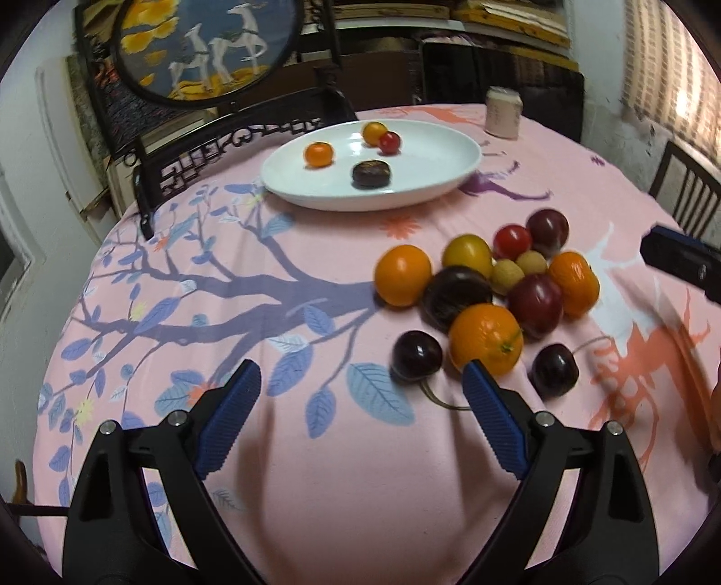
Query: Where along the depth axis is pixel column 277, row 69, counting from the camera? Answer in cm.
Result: The camera is 32.8 cm from pixel column 277, row 69.
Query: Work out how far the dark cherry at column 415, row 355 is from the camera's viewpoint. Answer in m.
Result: That's 0.129 m.
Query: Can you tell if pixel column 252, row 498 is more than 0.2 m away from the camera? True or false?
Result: False.
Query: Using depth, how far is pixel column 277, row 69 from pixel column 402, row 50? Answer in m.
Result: Roughly 0.887 m in a straight line.
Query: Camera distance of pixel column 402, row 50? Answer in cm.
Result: It's 84.6 cm away.
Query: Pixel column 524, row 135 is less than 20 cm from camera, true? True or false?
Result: False.
